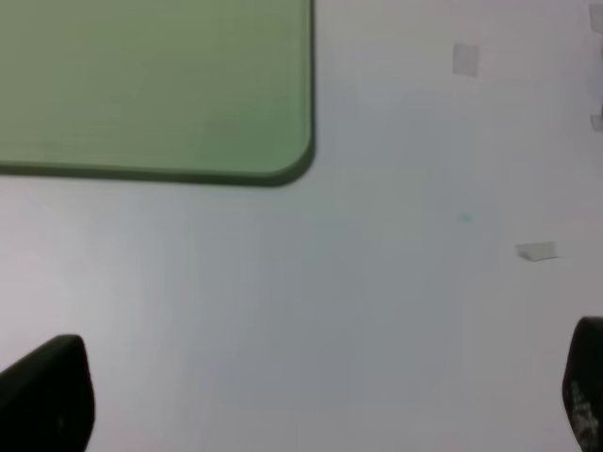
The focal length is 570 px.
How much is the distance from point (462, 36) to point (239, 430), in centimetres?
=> It comes to 33.6 cm.
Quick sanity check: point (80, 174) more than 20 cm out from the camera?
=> Yes.
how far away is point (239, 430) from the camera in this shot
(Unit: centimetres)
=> It's about 33.5 cm away.
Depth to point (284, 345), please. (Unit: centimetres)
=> 35.5 cm.
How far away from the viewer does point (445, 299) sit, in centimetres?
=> Maybe 37.5 cm.
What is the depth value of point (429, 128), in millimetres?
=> The camera is 421 mm from point (429, 128).
